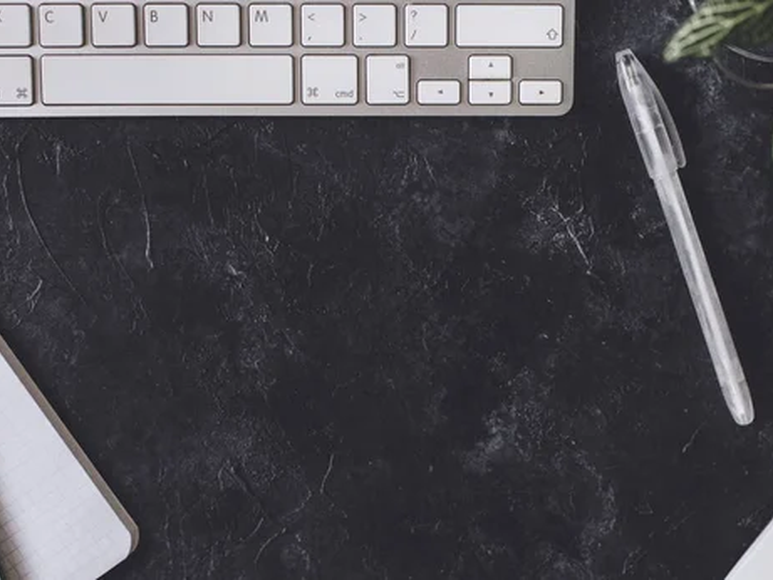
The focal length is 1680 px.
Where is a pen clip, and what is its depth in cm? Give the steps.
Location: (666, 119)
Endpoints: (643, 67), (684, 166)
Size in the image = sqrt((684 - 643)^2 + (166 - 67)^2) = 107 px
True size ≈ 4.0 cm
Depth = focal length * true size / size in the image = 1680 * 4.0 / 107 = 62.8 cm
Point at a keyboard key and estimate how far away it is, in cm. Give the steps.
Location: (165, 81)
Endpoints: (41, 81), (292, 81)
Size in the image = 292 - 41 = 251 px
True size ≈ 9.3 cm
Depth = focal length * true size / size in the image = 1680 * 9.3 / 251 = 62.2 cm
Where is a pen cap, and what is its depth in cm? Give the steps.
Location: (649, 118)
Endpoints: (622, 51), (671, 171)
Size in the image = sqrt((671 - 622)^2 + (171 - 51)^2) = 130 px
True size ≈ 4.8 cm
Depth = focal length * true size / size in the image = 1680 * 4.8 / 130 = 62.0 cm
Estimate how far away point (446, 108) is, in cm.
62.0
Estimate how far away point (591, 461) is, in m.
0.640
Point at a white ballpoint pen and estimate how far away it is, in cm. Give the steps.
Location: (683, 225)
Endpoints: (626, 51), (747, 423)
Size in the image = sqrt((747 - 626)^2 + (423 - 51)^2) = 391 px
True size ≈ 14.5 cm
Depth = focal length * true size / size in the image = 1680 * 14.5 / 391 = 62.3 cm
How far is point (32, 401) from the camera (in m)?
0.635
